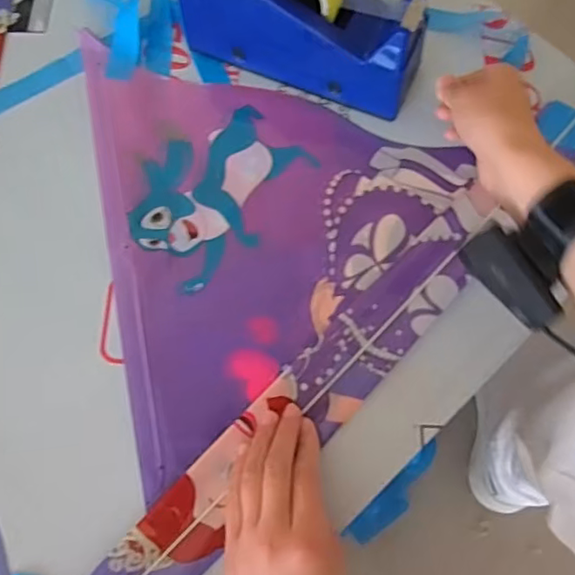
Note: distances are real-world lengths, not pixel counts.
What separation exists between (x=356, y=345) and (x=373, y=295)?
1.65 inches

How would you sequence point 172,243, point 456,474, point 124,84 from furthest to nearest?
point 456,474
point 124,84
point 172,243

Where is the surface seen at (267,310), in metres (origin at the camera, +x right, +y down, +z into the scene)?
(-0.015, 0.017, 0.456)

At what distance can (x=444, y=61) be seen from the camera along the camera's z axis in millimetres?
520

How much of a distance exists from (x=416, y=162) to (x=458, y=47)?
0.136 m

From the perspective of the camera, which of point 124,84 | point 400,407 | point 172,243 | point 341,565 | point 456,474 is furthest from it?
point 456,474

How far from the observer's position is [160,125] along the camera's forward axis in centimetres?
50.7

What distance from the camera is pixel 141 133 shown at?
50.2 cm

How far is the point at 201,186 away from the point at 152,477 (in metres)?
0.231

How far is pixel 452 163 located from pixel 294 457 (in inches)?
10.68

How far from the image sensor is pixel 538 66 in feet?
1.675

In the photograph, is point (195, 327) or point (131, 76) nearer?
point (195, 327)

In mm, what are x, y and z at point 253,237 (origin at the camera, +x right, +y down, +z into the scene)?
(-28, -42, 473)

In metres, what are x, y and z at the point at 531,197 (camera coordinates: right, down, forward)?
(0.153, -0.057, 0.359)

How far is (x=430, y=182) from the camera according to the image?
0.479 meters

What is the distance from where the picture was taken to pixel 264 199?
48.3 centimetres

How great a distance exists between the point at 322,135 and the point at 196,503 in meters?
0.310

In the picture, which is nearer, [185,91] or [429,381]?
[429,381]

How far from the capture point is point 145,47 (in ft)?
1.730

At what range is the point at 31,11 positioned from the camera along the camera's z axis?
55.2 centimetres

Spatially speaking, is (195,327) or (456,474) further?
(456,474)

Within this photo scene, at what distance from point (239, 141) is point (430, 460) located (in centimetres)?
55.9

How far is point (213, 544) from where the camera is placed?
0.413 metres
